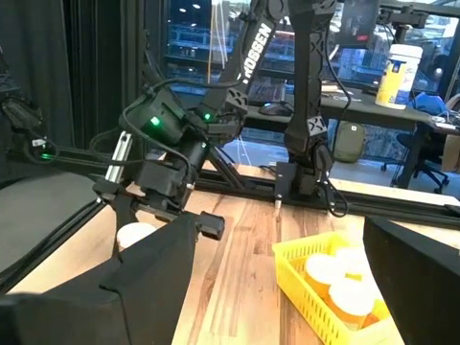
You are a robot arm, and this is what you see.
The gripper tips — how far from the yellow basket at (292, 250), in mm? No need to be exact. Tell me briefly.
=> Roughly 326 mm.
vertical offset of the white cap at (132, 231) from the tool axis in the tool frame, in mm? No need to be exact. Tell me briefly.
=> It's 144 mm down.
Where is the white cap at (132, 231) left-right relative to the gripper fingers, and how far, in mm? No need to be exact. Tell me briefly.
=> That's 162 mm to the left.
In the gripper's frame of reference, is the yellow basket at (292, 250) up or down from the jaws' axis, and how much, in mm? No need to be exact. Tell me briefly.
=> Move the gripper 191 mm down.
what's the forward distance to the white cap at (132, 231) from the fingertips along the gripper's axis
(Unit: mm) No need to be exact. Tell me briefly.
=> Roughly 232 mm.
